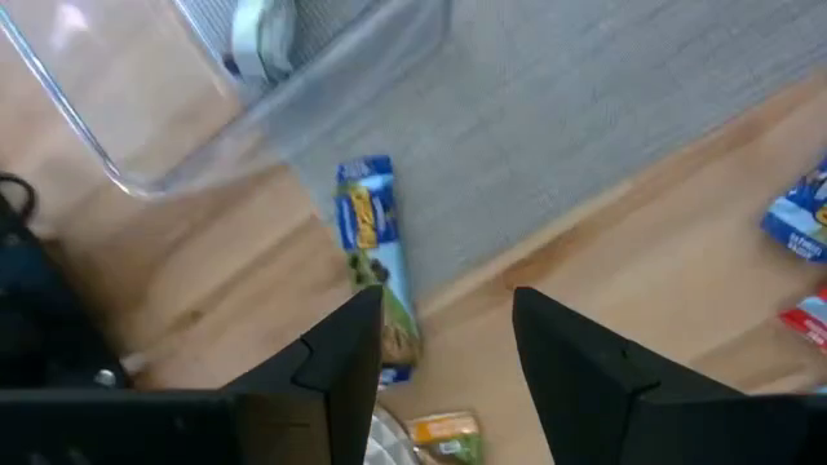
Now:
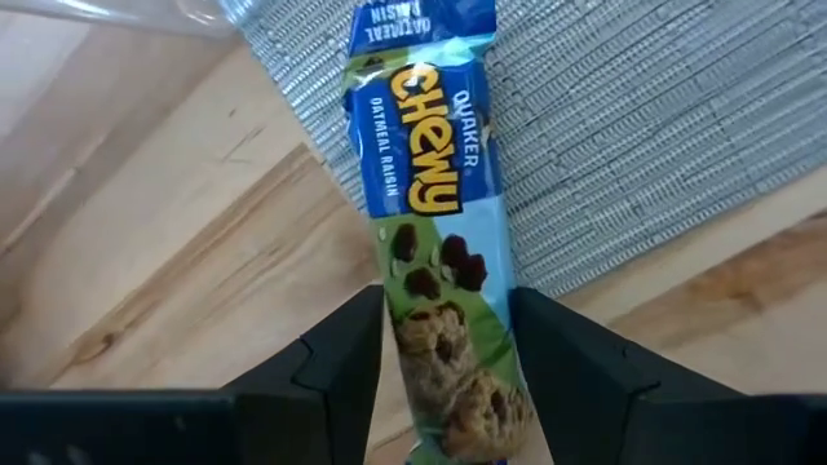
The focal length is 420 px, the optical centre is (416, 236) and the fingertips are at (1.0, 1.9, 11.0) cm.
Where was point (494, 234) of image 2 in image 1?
[397, 258]
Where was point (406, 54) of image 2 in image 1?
[357, 182]
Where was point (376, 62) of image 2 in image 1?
[345, 186]
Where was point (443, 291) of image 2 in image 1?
[371, 283]
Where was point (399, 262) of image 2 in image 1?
[353, 270]
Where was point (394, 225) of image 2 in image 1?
[350, 254]
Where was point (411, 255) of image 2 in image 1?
[357, 267]
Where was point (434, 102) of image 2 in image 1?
[366, 202]
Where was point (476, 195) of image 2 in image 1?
[385, 240]
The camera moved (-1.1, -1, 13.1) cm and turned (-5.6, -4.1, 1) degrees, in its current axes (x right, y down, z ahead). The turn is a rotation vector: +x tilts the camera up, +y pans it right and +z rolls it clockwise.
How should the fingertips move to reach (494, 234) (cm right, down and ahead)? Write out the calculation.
Match in image 1: (397, 258)
Lens distortion: small
Corrected for the turn = (397, 258) rotated by (5.6, 4.1, -1) degrees = (427, 217)
Parallax in x = 427 - 494 = -67 px
Pixels from centre = 427 - 416 = 11 px
Depth = (focal length * move right - pixels from centre * move ahead) / parallax = (420 * (-1.1) - 11 * 13.1) / (-67) = (-462 - 144.1) / (-67) = -606.1 / (-67) = 9.0 cm
Right of the camera = (x - centre x) * depth / focal length = (494 - 416) * 9.0 / 420 = 1.7 cm
Down from the camera = (y - centre y) * depth / focal length = (234 - 236) * 9.0 / 420 = 0.0 cm
Offset = (right, down, depth) - fingertips = (1.7, 0.0, 9.0) - (1.0, 1.9, 11.0) = (0.7, -1.9, -2.0) cm
If I closed now, would that point be between the fingertips? no
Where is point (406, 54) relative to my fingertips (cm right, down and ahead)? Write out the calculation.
Match in image 1: (357, 182)
Lens distortion: small
Corrected for the turn = (357, 182) rotated by (5.6, 4.1, -1) degrees = (385, 141)
Parallax in y = 141 - 54 = 87 px
Pixels from centre = 141 - 236 = -95 px
Depth = (focal length * move down - pixels from centre * move ahead) / parallax = (420 * (-1) - (-95) * 13.1) / 87 = (-420 - (-1244.5)) / 87 = 824.5 / 87 = 9.5 cm
Right of the camera = (x - centre x) * depth / focal length = (406 - 416) * 9.5 / 420 = -0.2 cm
Down from the camera = (y - centre y) * depth / focal length = (54 - 236) * 9.5 / 420 = -4.1 cm
Offset = (right, down, depth) - fingertips = (-0.2, -4.1, 9.5) - (1.0, 1.9, 11.0) = (-1.2, -6.0, -1.5) cm
If I closed now, would that point be between the fingertips? no
